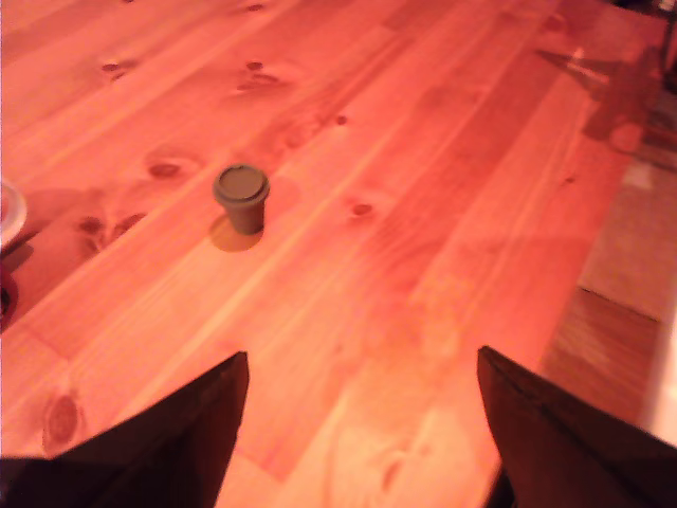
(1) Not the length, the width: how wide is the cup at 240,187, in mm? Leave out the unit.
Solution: 32
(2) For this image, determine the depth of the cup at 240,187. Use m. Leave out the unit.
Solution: 0.301
